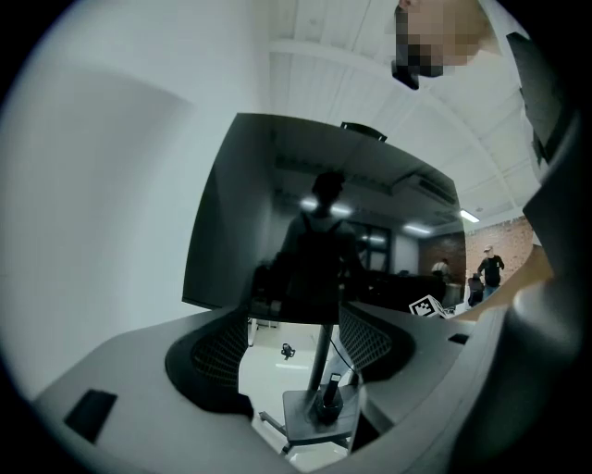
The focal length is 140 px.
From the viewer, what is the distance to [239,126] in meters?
0.42

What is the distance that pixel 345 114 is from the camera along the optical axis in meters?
1.32

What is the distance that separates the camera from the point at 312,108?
4.355ft

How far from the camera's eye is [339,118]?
1.39m

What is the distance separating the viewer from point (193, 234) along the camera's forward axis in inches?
12.90

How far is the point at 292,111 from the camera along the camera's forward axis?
4.551 ft
